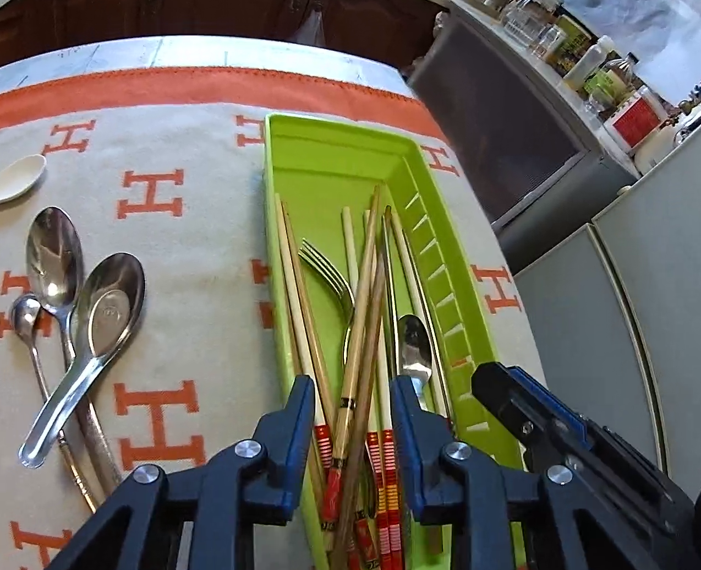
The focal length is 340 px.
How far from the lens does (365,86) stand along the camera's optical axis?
355 mm

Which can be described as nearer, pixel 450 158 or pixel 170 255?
pixel 170 255

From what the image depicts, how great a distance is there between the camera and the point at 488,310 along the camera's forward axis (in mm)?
256

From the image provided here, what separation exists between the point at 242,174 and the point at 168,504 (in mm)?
219

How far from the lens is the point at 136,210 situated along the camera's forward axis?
0.187m

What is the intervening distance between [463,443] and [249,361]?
126mm

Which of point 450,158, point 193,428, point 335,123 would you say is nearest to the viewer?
point 193,428

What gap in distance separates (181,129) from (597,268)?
0.611m

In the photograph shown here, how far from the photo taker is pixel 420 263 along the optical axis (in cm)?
23.8

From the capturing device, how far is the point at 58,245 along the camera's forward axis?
0.138 metres

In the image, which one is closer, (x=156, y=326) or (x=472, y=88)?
(x=156, y=326)

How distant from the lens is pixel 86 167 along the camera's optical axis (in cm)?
18.5

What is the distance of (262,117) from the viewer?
0.269m

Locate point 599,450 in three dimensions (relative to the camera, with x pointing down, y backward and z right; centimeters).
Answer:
(7.4, -11.0, 11.5)

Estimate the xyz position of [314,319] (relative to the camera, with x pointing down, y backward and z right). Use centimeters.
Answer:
(2.0, -19.7, -2.1)

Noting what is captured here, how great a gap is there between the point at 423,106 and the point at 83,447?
0.472 m

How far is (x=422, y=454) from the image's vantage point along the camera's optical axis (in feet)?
0.260

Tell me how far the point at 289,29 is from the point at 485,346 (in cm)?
91.6

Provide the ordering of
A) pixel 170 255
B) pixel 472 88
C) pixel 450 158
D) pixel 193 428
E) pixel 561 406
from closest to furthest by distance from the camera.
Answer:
1. pixel 561 406
2. pixel 193 428
3. pixel 170 255
4. pixel 450 158
5. pixel 472 88

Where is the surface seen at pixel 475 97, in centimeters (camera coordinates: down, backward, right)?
(-44.6, -67.5, 29.6)

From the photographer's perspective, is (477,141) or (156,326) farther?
(477,141)

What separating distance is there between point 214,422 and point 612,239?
1.982 feet

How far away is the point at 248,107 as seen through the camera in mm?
269
